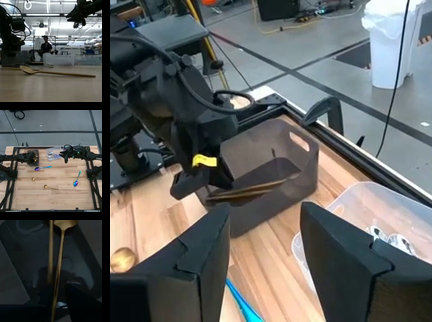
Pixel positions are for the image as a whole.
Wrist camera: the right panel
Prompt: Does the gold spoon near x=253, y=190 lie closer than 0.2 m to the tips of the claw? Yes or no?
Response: No.

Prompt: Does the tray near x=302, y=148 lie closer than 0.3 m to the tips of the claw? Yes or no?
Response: No.

